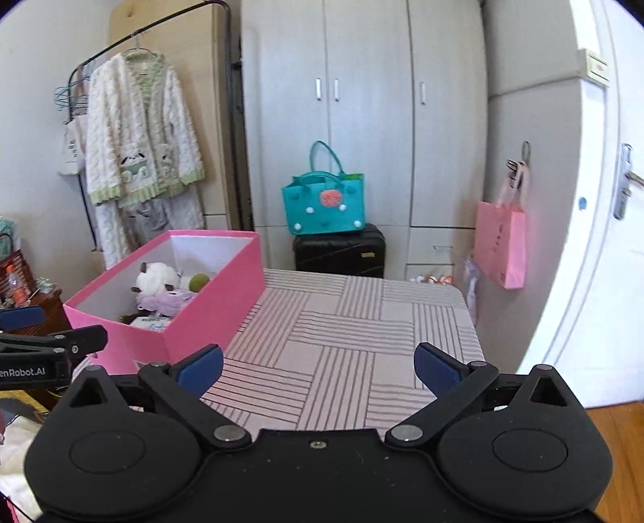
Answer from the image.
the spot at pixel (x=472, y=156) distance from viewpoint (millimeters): 1101
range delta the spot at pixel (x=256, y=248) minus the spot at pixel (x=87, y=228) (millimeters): -795
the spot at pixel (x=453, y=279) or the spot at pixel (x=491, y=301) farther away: spot at pixel (x=453, y=279)
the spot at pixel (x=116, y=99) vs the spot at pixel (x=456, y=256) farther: spot at pixel (x=456, y=256)
